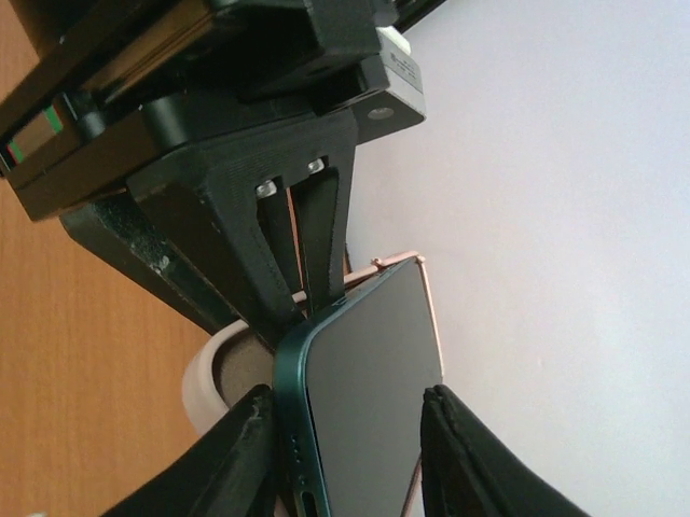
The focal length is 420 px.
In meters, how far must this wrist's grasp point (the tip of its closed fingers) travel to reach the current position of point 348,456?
0.013

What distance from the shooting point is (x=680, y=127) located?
1.189ft

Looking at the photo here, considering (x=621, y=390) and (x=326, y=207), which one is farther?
(x=621, y=390)

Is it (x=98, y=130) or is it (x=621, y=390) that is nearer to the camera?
(x=98, y=130)

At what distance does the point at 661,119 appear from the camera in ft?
1.219

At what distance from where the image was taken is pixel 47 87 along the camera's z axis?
0.083 metres

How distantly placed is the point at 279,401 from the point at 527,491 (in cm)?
4.8

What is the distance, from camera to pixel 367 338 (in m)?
0.124

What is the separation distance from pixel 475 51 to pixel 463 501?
53.2 cm

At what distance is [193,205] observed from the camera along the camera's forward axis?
8.0 cm

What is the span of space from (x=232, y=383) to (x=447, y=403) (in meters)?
0.052

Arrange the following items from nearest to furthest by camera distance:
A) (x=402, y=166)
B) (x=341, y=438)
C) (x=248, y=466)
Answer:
(x=248, y=466) < (x=341, y=438) < (x=402, y=166)

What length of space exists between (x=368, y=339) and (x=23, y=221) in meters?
0.280

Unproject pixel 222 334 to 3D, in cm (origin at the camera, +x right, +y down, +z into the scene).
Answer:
(-3.1, 2.0, 10.5)

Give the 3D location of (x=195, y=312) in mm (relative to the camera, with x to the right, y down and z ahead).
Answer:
(-40, 15, 114)

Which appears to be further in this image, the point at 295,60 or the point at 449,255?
the point at 449,255

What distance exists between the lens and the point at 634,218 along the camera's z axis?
1.238 ft

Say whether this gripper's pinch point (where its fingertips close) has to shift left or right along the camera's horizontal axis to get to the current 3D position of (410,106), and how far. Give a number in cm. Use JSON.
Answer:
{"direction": "right", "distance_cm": 2.3}

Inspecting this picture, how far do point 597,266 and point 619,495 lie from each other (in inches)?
7.97

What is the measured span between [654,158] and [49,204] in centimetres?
44.8

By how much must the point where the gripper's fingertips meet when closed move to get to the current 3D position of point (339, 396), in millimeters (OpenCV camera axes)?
(-3, 0, 1)

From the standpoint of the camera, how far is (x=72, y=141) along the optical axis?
8.6 centimetres

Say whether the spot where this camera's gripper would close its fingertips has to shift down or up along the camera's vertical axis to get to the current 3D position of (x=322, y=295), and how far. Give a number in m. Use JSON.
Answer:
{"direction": "up", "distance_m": 0.021}

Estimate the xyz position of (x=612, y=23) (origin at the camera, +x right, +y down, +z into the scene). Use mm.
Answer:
(261, -227, 406)

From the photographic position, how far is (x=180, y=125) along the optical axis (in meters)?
0.074

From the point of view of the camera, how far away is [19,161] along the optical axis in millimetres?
100

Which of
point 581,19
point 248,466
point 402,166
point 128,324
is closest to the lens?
point 248,466
